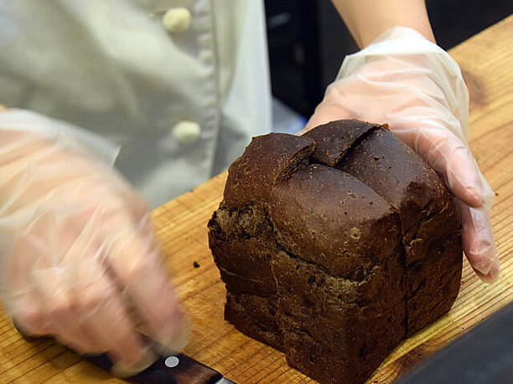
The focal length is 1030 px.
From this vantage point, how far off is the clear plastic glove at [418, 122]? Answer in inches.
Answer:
26.2 in
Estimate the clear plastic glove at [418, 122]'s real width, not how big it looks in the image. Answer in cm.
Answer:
11.2 cm
